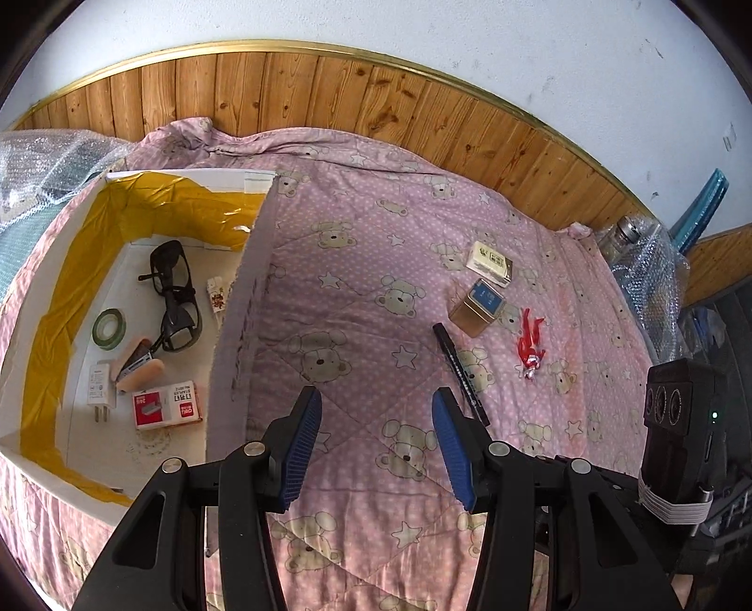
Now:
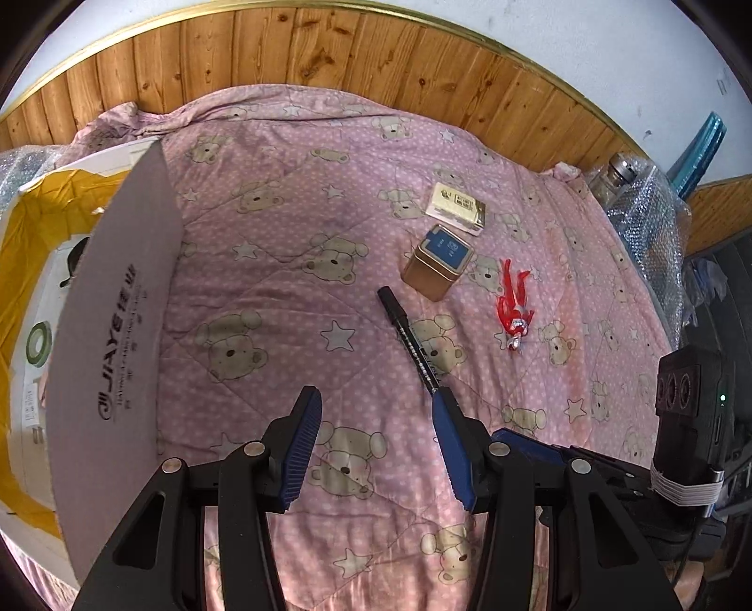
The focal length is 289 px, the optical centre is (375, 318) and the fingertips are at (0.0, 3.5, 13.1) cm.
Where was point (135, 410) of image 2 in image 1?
[243, 399]
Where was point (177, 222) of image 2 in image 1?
[272, 246]
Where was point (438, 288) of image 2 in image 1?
[476, 327]
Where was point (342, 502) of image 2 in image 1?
[403, 482]
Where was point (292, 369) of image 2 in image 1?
[370, 378]
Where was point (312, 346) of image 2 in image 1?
[385, 363]
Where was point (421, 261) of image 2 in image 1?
[467, 305]
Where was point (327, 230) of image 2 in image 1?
[393, 273]
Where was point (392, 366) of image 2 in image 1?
[442, 383]
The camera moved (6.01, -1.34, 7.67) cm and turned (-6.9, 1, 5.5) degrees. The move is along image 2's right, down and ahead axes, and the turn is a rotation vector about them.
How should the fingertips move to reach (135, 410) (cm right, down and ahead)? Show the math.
Same point in image 1: (243, 399)
Lens distortion: too large to triangulate
Depth ~ 14.1 cm
Right of the camera ~ -16.7 cm
Down from the camera ~ 6.4 cm
From the fingertips = (right, down, depth) - fingertips = (-16.7, 6.4, 14.1) - (0.0, 3.5, 13.1) = (-16.7, 2.9, 1.0) cm
Would closing now pinch that exact spot? no
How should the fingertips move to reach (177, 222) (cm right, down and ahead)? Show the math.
Same point in image 1: (272, 246)
Lens distortion: too large to triangulate
Depth ~ 22.4 cm
Right of the camera ~ -19.5 cm
Down from the camera ~ -9.5 cm
From the fingertips = (right, down, depth) - fingertips = (-19.5, -9.5, 22.4) - (0.0, 3.5, 13.1) = (-19.5, -13.0, 9.3) cm
Would closing now pinch that exact spot? no
